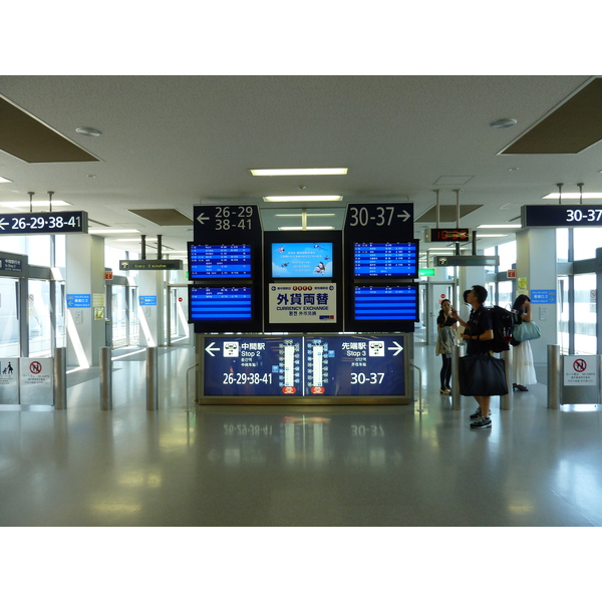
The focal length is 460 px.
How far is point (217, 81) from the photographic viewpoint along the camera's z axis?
360 centimetres

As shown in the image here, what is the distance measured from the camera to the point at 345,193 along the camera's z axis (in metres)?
7.83

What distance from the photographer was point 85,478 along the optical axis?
4285mm

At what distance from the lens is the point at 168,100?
13.0ft

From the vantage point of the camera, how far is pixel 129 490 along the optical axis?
13.0 feet

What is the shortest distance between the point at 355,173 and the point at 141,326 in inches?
563

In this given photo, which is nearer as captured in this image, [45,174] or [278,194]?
[45,174]

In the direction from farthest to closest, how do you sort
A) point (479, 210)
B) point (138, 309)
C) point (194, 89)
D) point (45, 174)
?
point (138, 309)
point (479, 210)
point (45, 174)
point (194, 89)

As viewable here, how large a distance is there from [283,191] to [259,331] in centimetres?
235

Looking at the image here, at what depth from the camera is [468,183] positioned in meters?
7.12

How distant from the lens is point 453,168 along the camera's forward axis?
6.30 metres

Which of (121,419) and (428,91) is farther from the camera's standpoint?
(121,419)

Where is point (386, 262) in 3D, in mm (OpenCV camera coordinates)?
(1371, -618, 7371)

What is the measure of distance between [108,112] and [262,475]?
3.64 m

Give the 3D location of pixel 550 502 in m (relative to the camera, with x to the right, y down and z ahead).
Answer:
(1.98, 1.60, 3.66)

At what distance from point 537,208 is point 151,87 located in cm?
502

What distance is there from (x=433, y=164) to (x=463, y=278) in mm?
11557

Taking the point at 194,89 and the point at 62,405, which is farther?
the point at 62,405

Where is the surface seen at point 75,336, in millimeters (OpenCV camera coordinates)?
(-5962, 943, 12203)

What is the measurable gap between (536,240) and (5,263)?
12.0 m

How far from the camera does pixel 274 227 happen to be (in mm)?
11883

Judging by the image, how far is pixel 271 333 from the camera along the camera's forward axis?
24.8 ft

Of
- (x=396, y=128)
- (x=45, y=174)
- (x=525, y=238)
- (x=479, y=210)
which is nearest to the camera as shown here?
(x=396, y=128)
